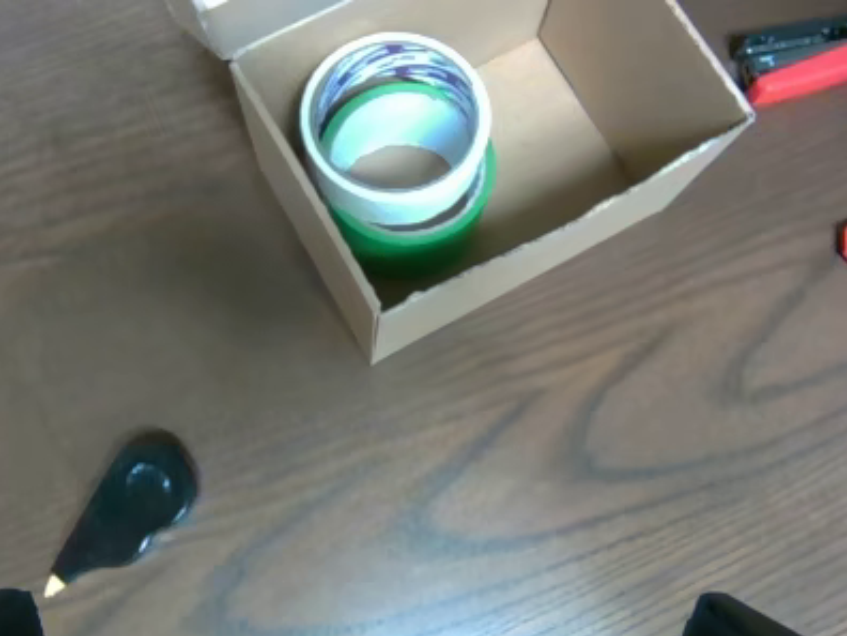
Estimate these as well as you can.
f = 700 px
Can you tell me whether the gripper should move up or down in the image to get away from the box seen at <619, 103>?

Down

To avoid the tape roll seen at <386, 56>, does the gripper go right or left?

Left

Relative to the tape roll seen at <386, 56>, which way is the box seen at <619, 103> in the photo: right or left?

Right

